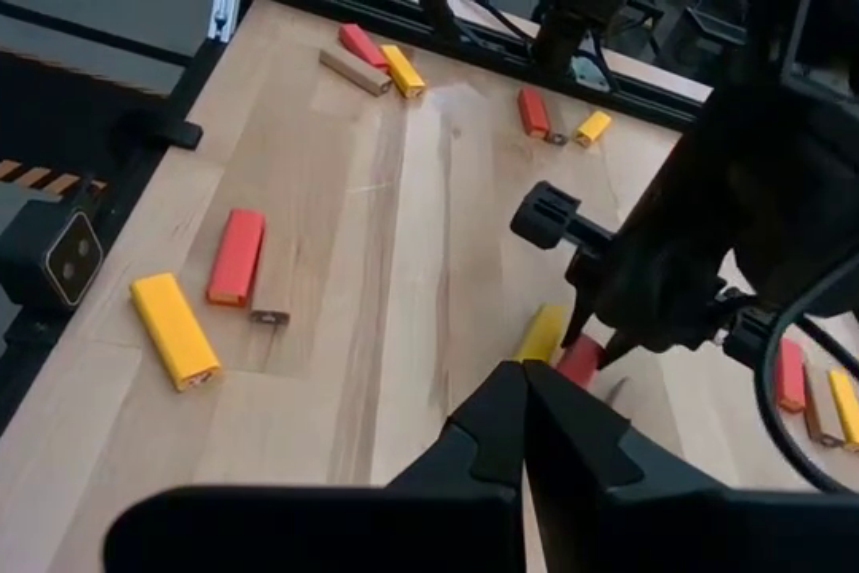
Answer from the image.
the red block at [234, 269] distance from fingertips	11.2 inches
gripper tip distance to the yellow block at [183, 349]	10.1 inches
